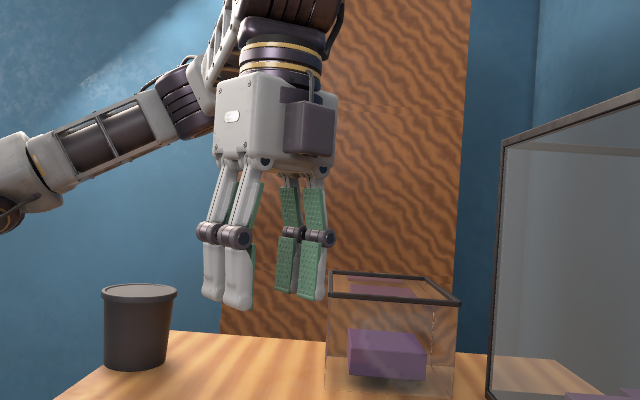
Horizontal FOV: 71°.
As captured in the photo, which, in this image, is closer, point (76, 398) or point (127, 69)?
point (76, 398)

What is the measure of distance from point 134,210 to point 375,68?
1.56 meters

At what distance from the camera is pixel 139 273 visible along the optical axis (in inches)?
90.82

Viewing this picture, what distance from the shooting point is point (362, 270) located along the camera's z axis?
1.28m

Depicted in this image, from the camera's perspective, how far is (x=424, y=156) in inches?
50.53

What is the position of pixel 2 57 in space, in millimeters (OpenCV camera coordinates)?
(-1639, -736, 2339)

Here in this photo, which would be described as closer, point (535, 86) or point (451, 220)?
point (451, 220)

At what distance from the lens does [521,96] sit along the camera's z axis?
2272mm

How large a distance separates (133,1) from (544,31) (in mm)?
2064

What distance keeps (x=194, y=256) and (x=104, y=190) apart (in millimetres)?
573

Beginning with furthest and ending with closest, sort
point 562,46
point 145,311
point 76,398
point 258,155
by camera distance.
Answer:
point 562,46 > point 145,311 > point 76,398 > point 258,155

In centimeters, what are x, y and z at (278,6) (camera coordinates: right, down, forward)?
(-3.0, -14.1, 33.0)

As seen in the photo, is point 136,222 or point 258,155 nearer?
point 258,155

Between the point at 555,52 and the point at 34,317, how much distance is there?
2853mm

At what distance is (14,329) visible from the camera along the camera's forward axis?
2.32 meters

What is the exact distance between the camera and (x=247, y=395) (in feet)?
1.97

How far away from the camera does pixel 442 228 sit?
50.38 inches

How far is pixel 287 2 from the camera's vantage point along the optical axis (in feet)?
1.08

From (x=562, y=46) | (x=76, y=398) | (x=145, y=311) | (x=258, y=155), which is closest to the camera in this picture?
(x=258, y=155)

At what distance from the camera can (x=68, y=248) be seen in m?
2.32

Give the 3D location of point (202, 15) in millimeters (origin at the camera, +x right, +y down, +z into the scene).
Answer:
(-601, -943, 2316)

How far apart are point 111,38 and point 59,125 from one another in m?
0.52

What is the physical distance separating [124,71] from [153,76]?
0.15 m
